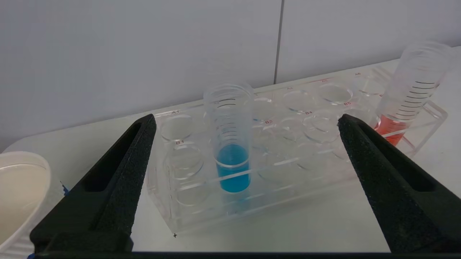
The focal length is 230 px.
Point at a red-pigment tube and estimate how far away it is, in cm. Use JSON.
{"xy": [407, 89], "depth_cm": 17.0}
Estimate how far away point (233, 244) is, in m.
0.208
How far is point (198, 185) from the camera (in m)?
0.208
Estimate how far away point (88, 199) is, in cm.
6.9
